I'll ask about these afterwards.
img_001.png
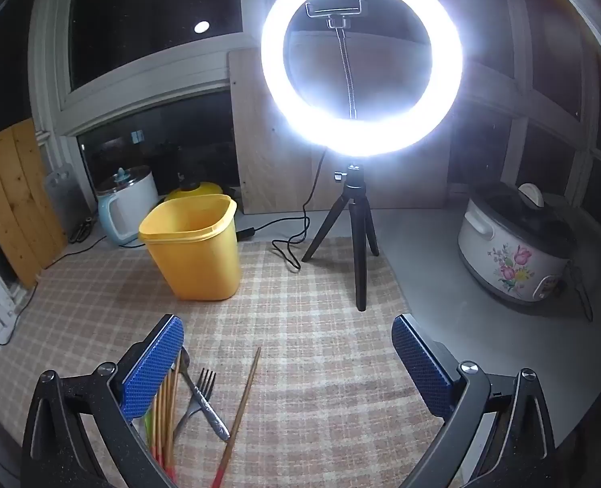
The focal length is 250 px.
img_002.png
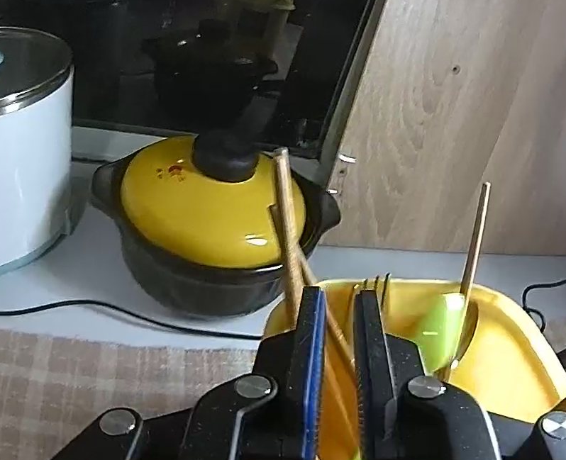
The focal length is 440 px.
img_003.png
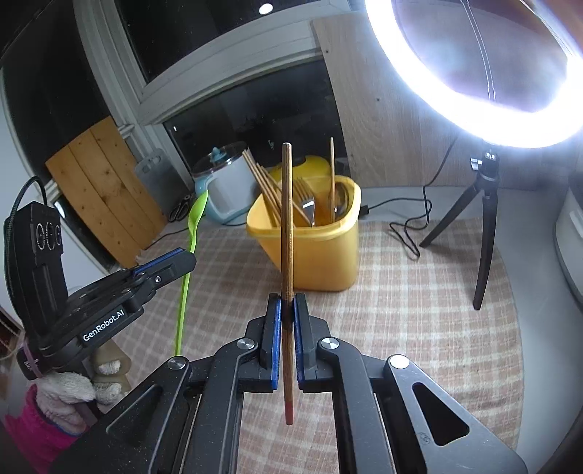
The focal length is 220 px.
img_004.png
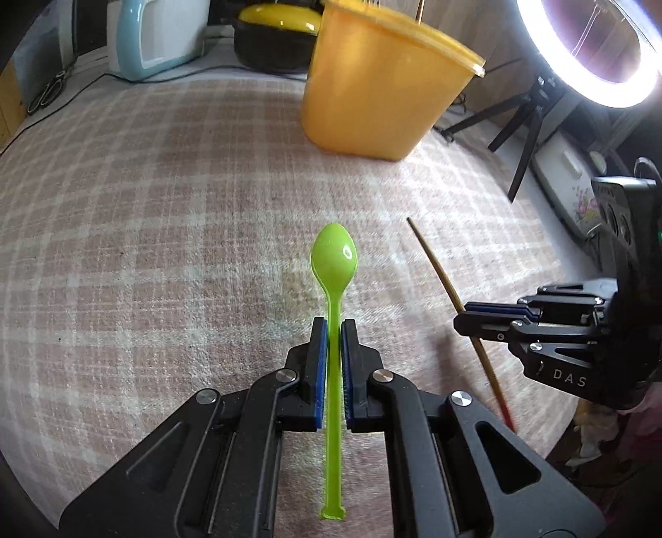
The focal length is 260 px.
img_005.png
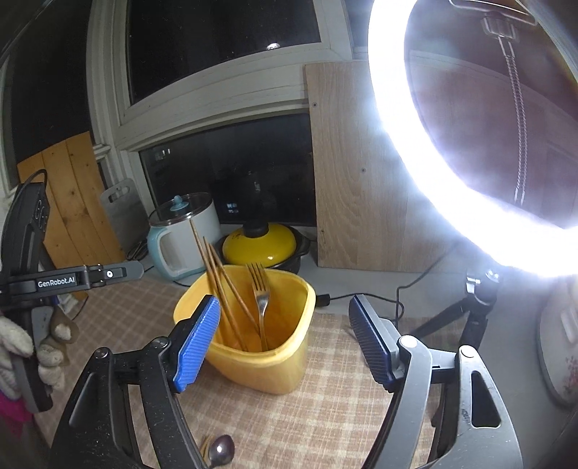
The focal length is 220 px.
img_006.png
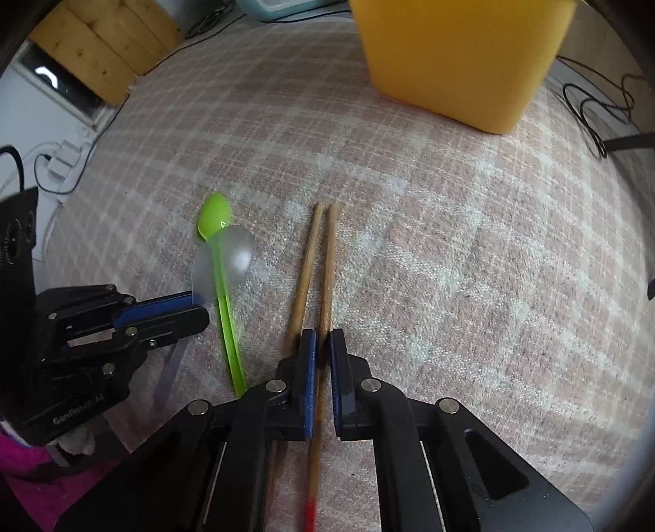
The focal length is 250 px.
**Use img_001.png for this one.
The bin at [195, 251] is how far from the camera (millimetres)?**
307 millimeters

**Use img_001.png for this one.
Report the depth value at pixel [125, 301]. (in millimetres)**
371 millimeters

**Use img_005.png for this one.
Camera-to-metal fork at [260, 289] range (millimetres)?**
265 millimeters

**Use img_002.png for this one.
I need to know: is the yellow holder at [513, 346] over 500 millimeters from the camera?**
No

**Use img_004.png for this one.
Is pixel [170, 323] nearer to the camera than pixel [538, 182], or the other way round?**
Pixel [170, 323]

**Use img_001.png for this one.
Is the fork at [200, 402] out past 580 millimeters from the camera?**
No

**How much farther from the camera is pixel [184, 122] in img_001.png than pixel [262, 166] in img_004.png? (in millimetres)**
379 millimeters

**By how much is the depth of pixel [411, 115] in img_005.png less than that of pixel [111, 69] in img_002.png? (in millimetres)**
289 millimeters

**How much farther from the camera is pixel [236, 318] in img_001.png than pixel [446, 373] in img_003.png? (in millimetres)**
164 millimeters

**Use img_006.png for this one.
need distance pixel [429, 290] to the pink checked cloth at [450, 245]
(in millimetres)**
28 millimeters

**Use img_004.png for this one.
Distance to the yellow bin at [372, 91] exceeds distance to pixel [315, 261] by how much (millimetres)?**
29 millimeters

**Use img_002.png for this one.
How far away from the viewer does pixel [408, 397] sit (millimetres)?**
76 millimeters

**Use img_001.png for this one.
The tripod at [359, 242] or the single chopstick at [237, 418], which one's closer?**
The single chopstick

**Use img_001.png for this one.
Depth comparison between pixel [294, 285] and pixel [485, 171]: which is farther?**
Pixel [485, 171]

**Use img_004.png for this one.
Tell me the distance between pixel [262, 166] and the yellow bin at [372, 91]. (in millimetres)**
107 millimeters

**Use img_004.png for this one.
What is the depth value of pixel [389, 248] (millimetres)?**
194 millimeters

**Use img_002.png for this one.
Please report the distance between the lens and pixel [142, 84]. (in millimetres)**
436 millimeters

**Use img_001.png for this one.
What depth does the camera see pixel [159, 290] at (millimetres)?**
397 millimeters

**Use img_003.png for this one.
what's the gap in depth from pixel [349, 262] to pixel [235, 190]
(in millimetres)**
238 millimeters

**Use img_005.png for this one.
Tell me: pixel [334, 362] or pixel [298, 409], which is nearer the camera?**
Pixel [298, 409]

